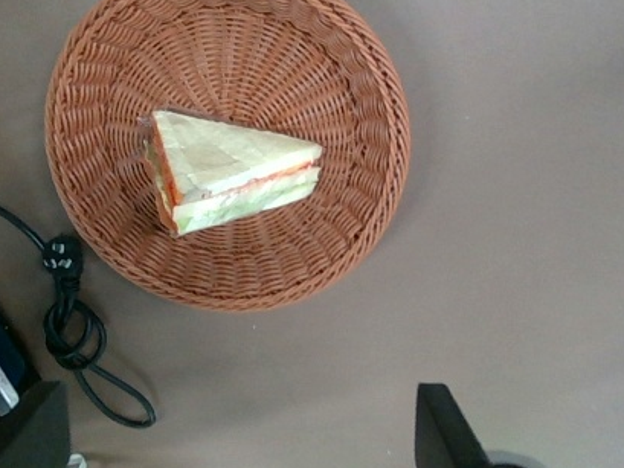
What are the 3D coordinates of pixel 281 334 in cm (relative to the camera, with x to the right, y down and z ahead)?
(-3.1, 10.2, 60.6)

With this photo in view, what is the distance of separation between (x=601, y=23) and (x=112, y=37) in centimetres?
40.5

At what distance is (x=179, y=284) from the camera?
530 millimetres

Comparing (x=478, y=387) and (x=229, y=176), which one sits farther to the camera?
(x=478, y=387)

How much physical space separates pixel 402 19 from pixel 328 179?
149 mm

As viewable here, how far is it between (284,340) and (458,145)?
10.16 inches

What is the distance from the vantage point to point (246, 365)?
0.620m

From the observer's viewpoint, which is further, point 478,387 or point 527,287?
point 478,387

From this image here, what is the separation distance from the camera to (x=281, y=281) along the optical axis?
20.99 inches

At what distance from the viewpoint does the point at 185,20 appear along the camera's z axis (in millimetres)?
478

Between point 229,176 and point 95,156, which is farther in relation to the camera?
point 95,156

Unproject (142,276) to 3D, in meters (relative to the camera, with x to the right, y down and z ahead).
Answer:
(-0.149, 0.037, 0.517)

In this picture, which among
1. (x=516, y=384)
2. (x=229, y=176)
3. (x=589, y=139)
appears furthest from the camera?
(x=516, y=384)

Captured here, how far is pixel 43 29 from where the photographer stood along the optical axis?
0.489m

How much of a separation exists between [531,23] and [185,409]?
20.01 inches

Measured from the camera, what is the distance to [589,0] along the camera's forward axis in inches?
19.14

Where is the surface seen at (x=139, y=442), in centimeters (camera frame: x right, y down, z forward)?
(-19.1, 23.0, 65.8)

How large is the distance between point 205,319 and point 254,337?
2.09 inches

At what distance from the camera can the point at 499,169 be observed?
0.542m

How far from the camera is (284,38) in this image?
1.584 feet

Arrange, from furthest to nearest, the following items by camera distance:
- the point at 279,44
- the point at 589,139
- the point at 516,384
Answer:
the point at 516,384 > the point at 589,139 > the point at 279,44

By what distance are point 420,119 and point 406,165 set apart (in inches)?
2.28

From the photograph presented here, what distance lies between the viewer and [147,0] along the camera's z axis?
450mm
